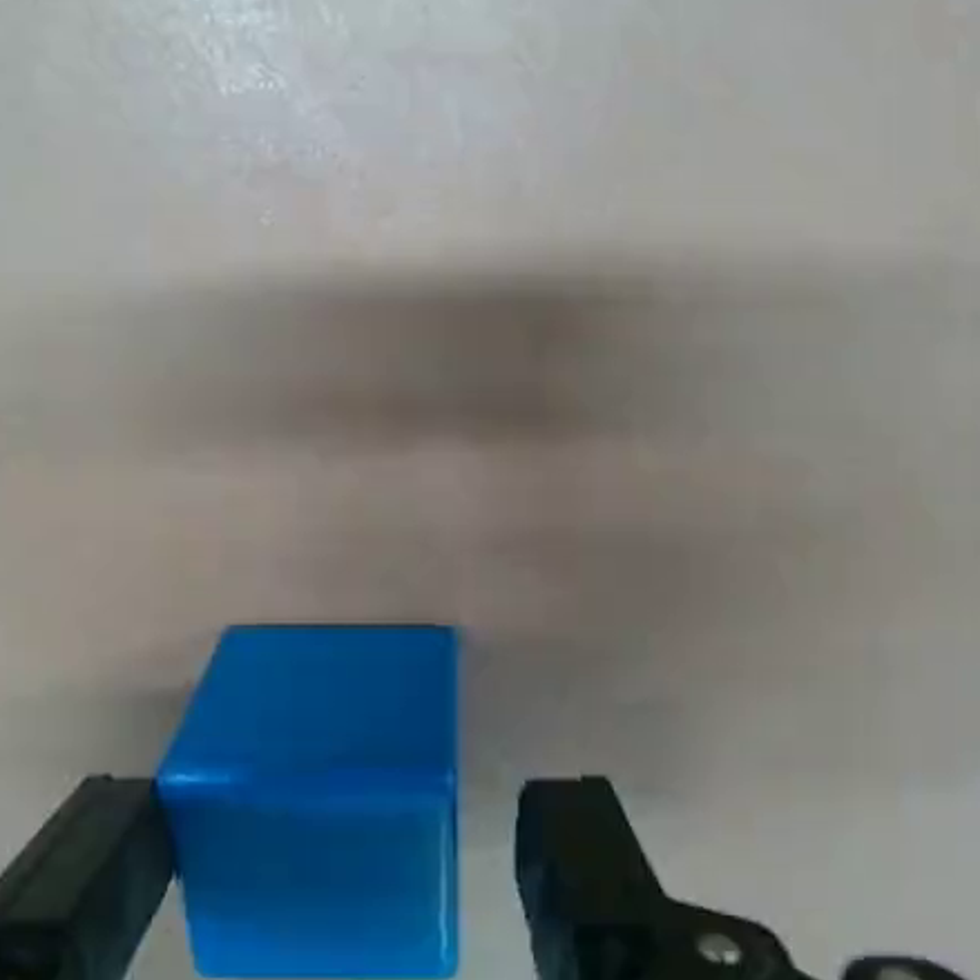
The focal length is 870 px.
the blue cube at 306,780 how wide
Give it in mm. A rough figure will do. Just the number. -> 47
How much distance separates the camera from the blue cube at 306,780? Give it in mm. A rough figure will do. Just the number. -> 139
